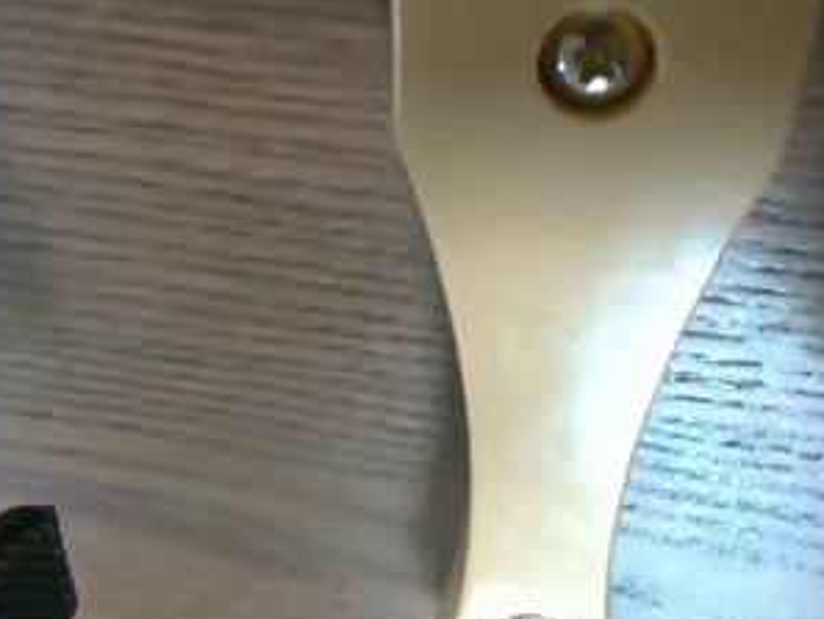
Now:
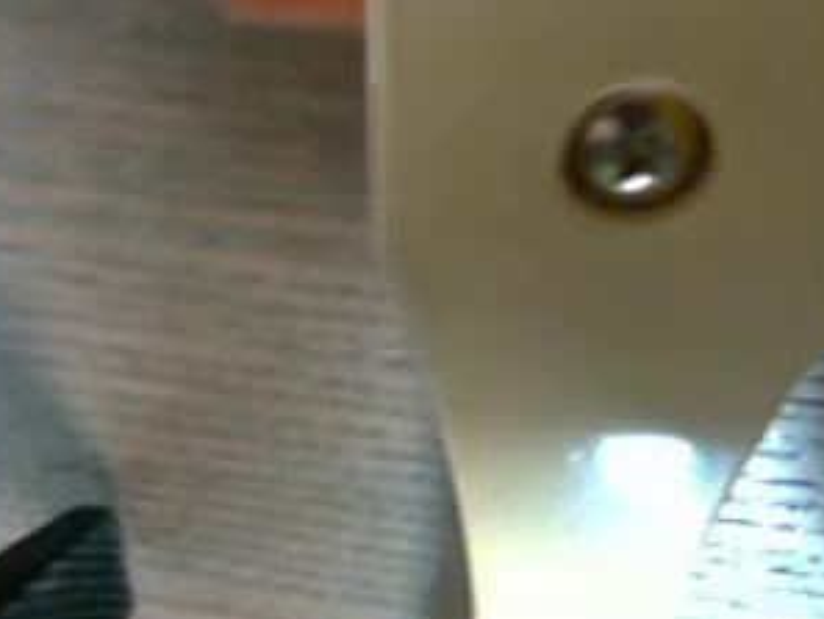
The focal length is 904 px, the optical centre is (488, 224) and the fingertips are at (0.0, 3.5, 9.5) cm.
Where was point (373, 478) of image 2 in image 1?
[384, 361]
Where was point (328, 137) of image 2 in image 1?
[353, 59]
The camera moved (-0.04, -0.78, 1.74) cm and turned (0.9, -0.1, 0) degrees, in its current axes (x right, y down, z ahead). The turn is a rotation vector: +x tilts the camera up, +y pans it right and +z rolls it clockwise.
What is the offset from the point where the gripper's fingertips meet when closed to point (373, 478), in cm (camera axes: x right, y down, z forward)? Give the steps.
In image 1: (384, 361)
Lens distortion: small
With the camera's turn undone = (384, 361) rotated by (-0.9, 0.1, 0) degrees = (385, 376)
Parallax in y = 376 - 478 = -102 px
Pixels from centre = 376 - 224 = 152 px
Depth = (focal length * move down - pixels from centre * move ahead) / parallax = (904 * (-0.78) - 152 * 1.74) / (-102) = (-705.12 - 264.48) / (-102) = -969.6 / (-102) = 9.5 cm
Right of the camera = (x - centre x) * depth / focal length = (373 - 488) * 9.5 / 904 = -1.2 cm
Down from the camera = (y - centre y) * depth / focal length = (478 - 224) * 9.5 / 904 = 2.7 cm
From the fingertips = (right, down, depth) - fingertips = (-1.2, 2.7, 9.5) - (0.0, 3.5, 9.5) = (-1.2, -0.8, 0.0) cm
Between the fingers? yes
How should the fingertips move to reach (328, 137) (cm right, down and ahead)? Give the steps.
In image 1: (353, 59)
Lens distortion: small
With the camera's turn undone = (353, 59) rotated by (-0.9, 0.1, 0) degrees = (355, 74)
Parallax in y = 74 - 137 = -63 px
Pixels from centre = 74 - 224 = -150 px
Depth = (focal length * move down - pixels from centre * move ahead) / parallax = (904 * (-0.78) - (-150) * 1.74) / (-63) = (-705.12 - (-261)) / (-63) = -444.12 / (-63) = 7.0 cm
Right of the camera = (x - centre x) * depth / focal length = (328 - 488) * 7.0 / 904 = -1.2 cm
Down from the camera = (y - centre y) * depth / focal length = (137 - 224) * 7.0 / 904 = -0.7 cm
From the fingertips = (right, down, depth) - fingertips = (-1.2, -0.7, 7.0) - (0.0, 3.5, 9.5) = (-1.2, -4.2, -2.5) cm
Between the fingers? no
